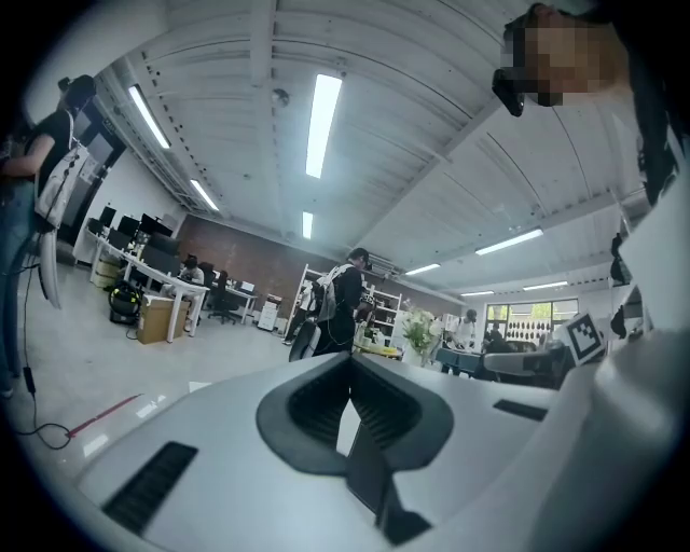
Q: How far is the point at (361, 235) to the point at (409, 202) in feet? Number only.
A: 5.4
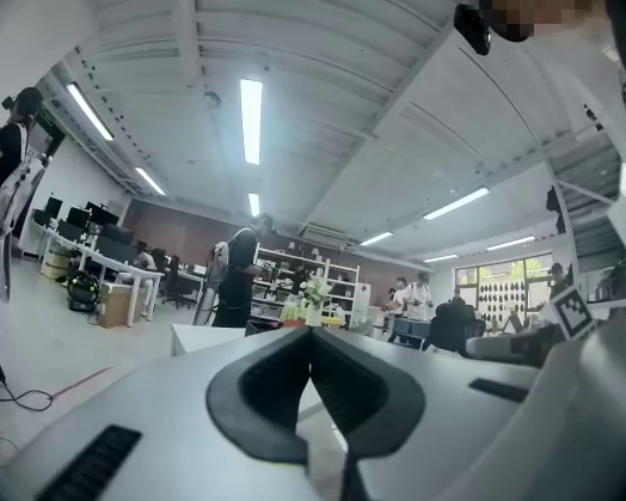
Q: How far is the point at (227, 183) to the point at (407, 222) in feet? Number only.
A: 13.3
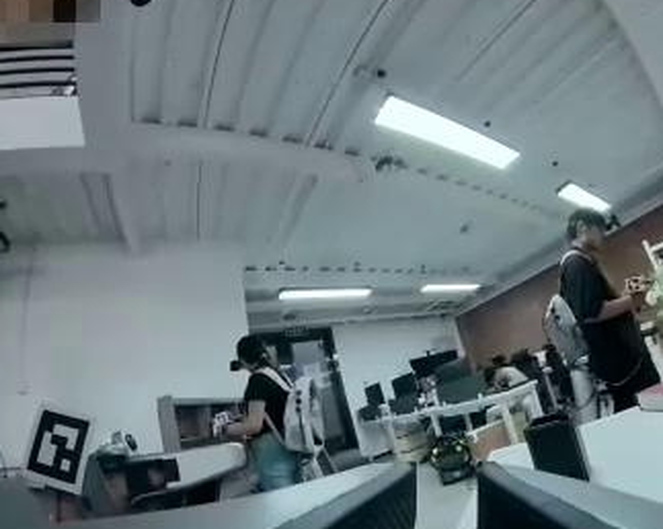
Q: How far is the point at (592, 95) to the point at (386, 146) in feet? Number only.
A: 6.0
